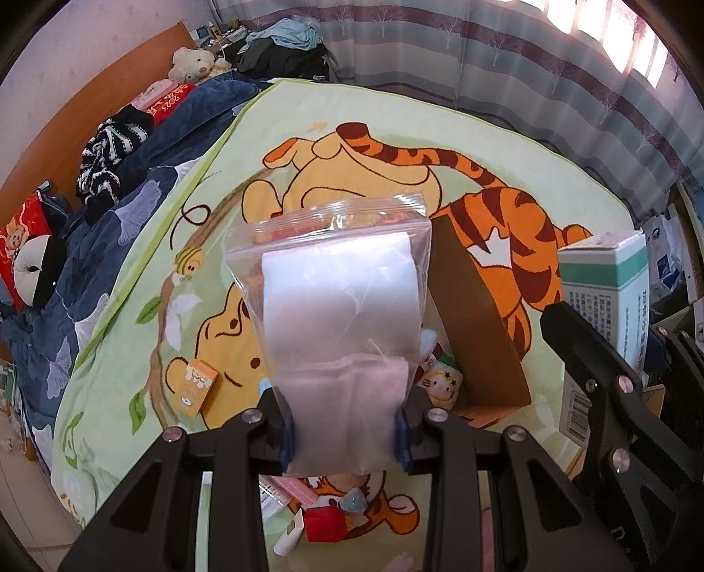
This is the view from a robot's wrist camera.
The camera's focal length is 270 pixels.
3D dist the spot at pixel (146,413) to the spot at pixel (118,318):
24cm
3D dist the spot at pixel (440,384) to the spot at pixel (226,303):
36cm
3D dist the spot at pixel (283,303) to the spot at pixel (529,101):
120cm
